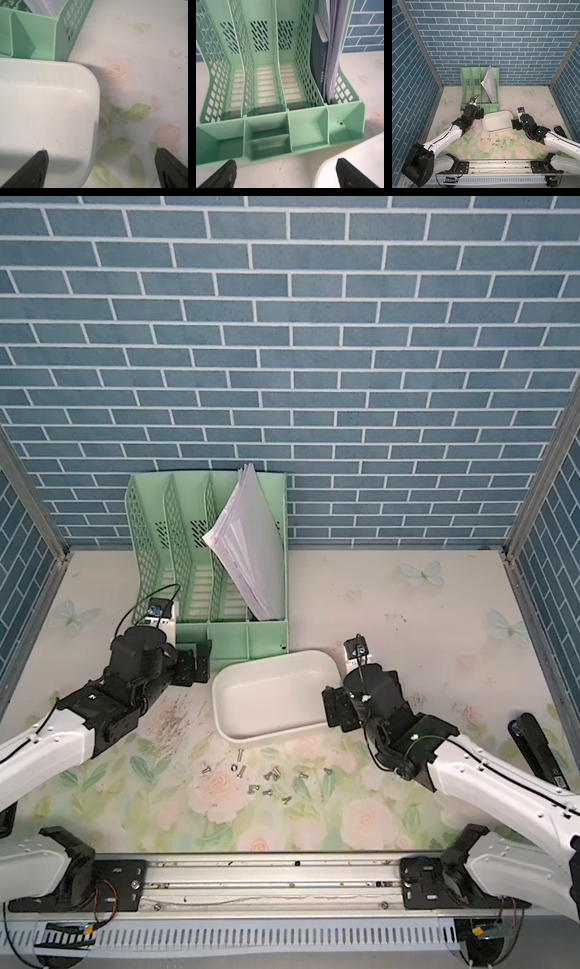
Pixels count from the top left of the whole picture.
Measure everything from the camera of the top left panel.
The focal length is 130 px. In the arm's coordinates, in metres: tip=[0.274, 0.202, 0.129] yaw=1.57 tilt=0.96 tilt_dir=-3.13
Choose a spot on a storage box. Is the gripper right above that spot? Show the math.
Storage box: at (33, 76)
Spot straight below the gripper: (99, 155)
Offset right in the picture: about -0.120 m
Offset up in the picture: about 0.119 m
Picture right, in the arm's axes = (cos(yaw), sin(yaw)) = (cos(1.57), sin(1.57)) = (0.001, 1.000)
Picture up, in the arm's axes = (-sin(yaw), cos(yaw)) = (-1.000, 0.001)
Move = offset right * picture right + offset up * picture up = -0.120 * (0.001, 1.000) + 0.119 * (-1.000, 0.001) = (-0.119, -0.120) m
Target = tip + move = (0.274, 0.202) + (-0.119, -0.120) = (0.155, 0.082) m
Length of the move = sqrt((-0.119)^2 + (-0.120)^2) = 0.169 m
Lined up (within 0.02 m)? 0.169 >= 0.02, so no
